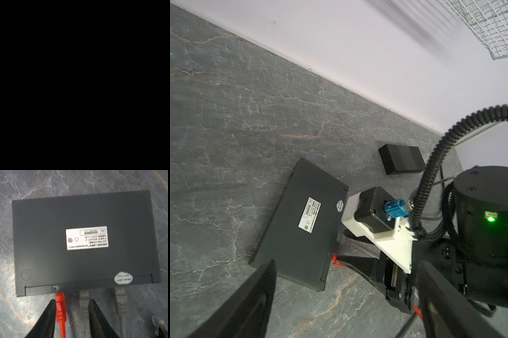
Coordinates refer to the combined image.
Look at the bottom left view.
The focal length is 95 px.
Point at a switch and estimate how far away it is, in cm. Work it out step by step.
Position in the image: (81, 213)
Edge pixels: (13, 248), (155, 235)
Apparent span = sqrt((155 - 13)^2 + (248 - 235)^2) = 143 px
Physical span ≈ 16.1 cm
Distance = focal length * physical span / apparent span = 95 * 16.1 / 143 = 10.7 cm
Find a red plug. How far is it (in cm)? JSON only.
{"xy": [59, 305], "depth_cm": 10.7}
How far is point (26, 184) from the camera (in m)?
0.13
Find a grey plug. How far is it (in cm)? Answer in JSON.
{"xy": [84, 299], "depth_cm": 11.4}
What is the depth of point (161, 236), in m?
0.13
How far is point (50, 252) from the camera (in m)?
0.10
